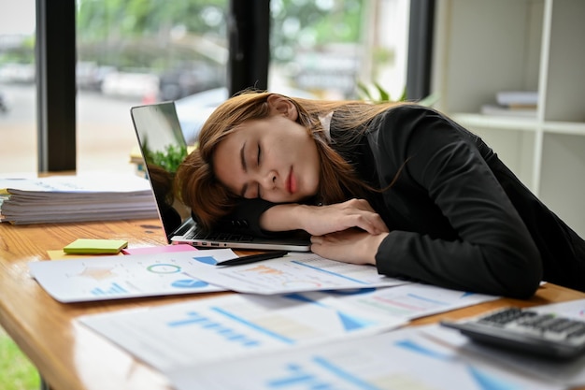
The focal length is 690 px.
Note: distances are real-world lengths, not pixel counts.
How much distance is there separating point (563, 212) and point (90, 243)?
1.66 meters

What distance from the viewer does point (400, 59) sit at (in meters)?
2.85

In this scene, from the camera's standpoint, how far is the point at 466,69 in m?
2.66

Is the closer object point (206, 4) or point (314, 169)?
point (314, 169)

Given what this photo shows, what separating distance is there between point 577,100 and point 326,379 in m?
1.85

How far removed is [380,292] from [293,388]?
348 mm

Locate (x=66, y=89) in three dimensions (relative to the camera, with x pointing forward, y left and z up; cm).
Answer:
(197, 65, 30)

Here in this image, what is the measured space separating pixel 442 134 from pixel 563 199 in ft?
4.31

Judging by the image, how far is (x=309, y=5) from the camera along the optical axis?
8.56 feet

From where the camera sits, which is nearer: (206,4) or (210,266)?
(210,266)

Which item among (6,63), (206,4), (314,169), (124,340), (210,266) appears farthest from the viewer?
(206,4)

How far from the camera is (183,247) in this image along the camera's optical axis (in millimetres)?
1206

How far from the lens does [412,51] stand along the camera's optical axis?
2.75 m

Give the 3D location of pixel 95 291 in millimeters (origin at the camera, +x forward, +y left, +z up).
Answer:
(906, 259, -127)

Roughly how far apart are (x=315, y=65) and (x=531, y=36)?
84 centimetres

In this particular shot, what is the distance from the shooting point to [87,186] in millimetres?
1513

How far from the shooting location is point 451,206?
3.31 feet

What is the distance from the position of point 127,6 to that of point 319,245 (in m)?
1.29

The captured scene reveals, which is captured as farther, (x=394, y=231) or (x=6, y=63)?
(x=6, y=63)

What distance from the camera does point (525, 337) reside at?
0.67m

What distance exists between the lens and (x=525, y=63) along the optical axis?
270cm

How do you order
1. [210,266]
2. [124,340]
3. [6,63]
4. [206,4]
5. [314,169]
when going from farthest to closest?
[206,4], [6,63], [314,169], [210,266], [124,340]

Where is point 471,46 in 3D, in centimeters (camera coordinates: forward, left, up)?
(265, -69, 57)
